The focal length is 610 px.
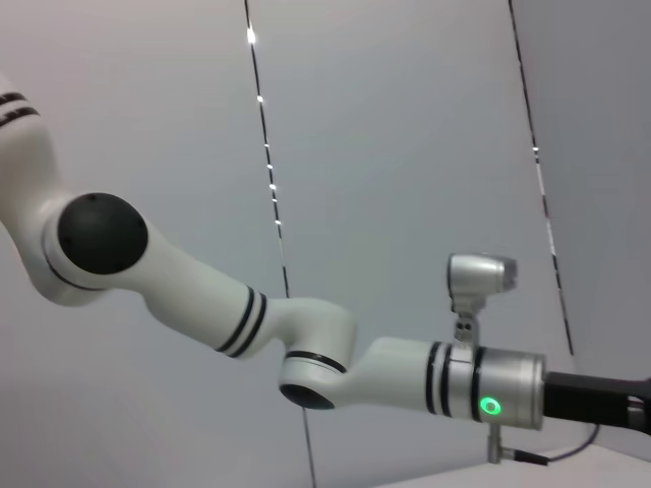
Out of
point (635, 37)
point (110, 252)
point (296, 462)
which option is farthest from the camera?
point (296, 462)

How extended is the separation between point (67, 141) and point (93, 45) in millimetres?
138

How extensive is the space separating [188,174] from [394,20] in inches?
15.01

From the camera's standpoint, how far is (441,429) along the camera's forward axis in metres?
0.878

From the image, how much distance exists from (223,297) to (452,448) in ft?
1.716

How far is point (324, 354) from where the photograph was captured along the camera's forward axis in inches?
20.44

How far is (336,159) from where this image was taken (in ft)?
2.904

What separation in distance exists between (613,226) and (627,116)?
0.139 meters

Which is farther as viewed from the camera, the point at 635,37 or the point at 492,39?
the point at 492,39

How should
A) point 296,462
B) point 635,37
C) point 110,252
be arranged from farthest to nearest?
point 296,462, point 635,37, point 110,252

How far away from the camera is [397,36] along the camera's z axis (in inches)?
36.22

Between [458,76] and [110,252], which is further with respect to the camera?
[458,76]

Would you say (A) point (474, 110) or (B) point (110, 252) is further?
(A) point (474, 110)

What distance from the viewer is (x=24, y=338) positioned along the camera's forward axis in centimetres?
79.7

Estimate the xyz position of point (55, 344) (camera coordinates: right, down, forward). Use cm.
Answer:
(-35.8, 12.8, 80.3)

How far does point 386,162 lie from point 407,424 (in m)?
0.376

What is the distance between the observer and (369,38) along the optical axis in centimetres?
91.2

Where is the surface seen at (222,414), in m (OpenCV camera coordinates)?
(-0.149, 0.228, 0.834)

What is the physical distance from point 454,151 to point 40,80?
581mm

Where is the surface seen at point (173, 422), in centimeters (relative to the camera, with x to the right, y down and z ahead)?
(-21.1, 23.5, 82.2)

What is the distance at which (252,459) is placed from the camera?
0.835 m

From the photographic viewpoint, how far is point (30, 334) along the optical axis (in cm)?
79.8

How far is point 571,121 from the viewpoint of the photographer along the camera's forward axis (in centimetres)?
85.5
